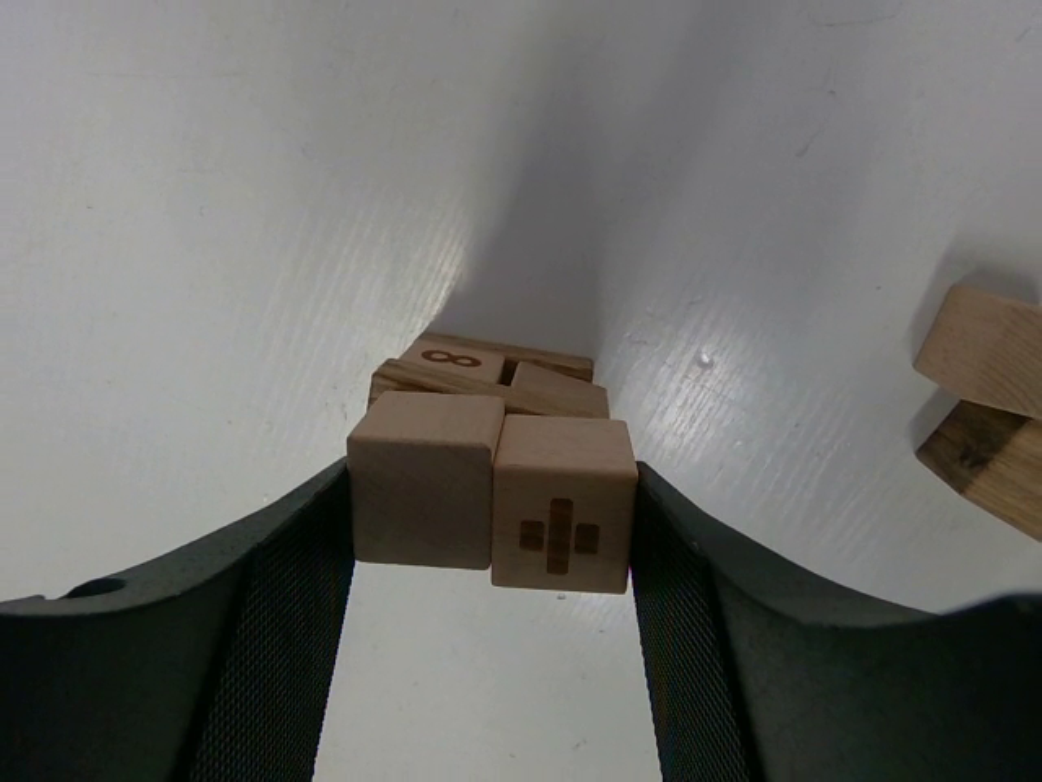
If the image were cropped to keep only x < width / 2, would the plain wood block at column 982, row 349 be cut out?
yes
Putting the plain wood block at column 982, row 349 and the plain tan cube at column 420, row 448 in a lunchbox without changing their sideways order in the image, on which side does the plain wood block at column 982, row 349 end up: right or left?
right
